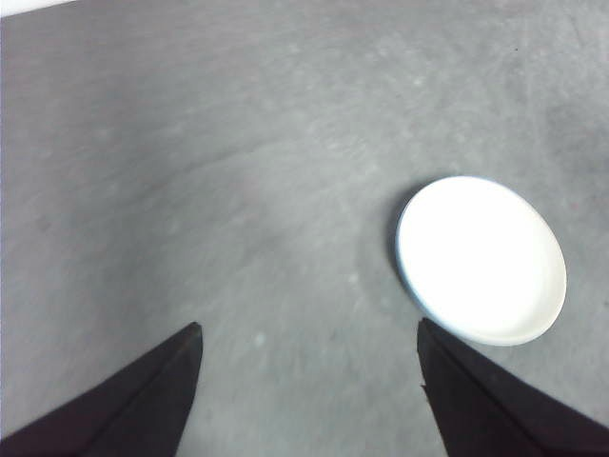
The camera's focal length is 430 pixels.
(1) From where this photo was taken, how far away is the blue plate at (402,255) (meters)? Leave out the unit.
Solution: 0.489
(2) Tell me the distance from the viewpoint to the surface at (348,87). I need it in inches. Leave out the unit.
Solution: 23.1
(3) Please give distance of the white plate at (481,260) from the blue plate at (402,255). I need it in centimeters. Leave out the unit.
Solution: 10.9
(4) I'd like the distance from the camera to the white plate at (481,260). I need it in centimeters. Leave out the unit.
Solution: 52.5
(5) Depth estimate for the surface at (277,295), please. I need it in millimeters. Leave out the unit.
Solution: 466
